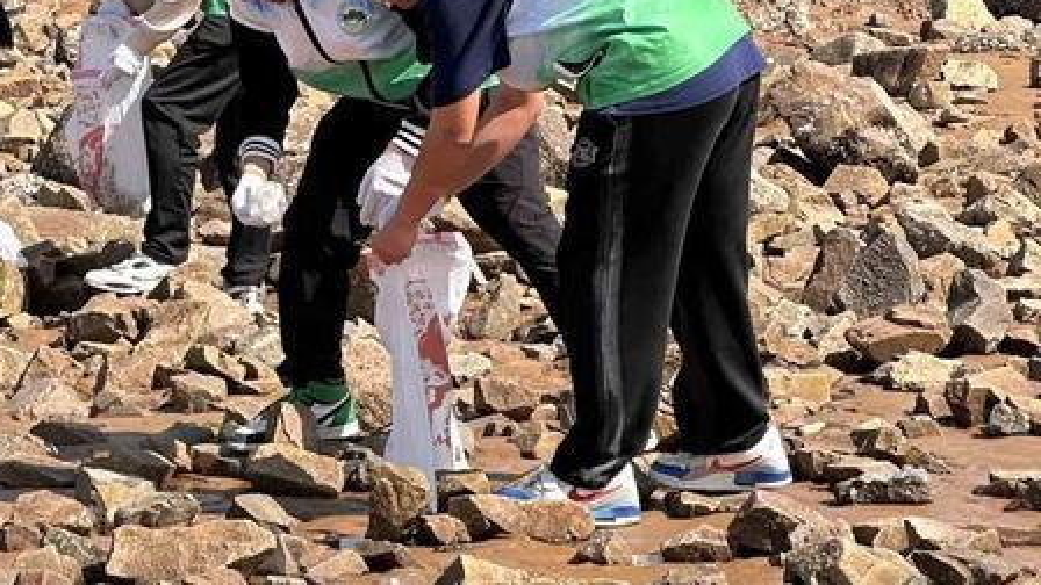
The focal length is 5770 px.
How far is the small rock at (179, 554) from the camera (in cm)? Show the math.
Endpoints: (107, 556), (275, 544)
Real size ~ 33.0 cm
Size in pixels = sqrt((275 - 107)**2 + (556 - 544)**2) = 168 px
Distance from the camera = focal length * real size / size in pixels = 5770 * 33.0 / 168 = 1133.4 cm
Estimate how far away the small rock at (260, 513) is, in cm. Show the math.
Endpoints: (231, 499), (299, 522)
Real size ~ 15.4 cm
Size in pixels = sqrt((299 - 231)**2 + (522 - 499)**2) = 72 px
Distance from the camera = focal length * real size / size in pixels = 5770 * 15.4 / 72 = 1234.1 cm
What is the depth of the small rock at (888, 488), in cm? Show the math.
Endpoints: (834, 485), (932, 485)
Real size ~ 21.2 cm
Size in pixels = 932 - 834 = 98 px
Distance from the camera = focal length * real size / size in pixels = 5770 * 21.2 / 98 = 1248.2 cm
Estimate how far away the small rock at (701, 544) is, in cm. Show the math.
Endpoints: (659, 551), (731, 549)
Real size ~ 14.4 cm
Size in pixels = sqrt((731 - 659)**2 + (551 - 549)**2) = 72 px
Distance from the camera = focal length * real size / size in pixels = 5770 * 14.4 / 72 = 1154.0 cm
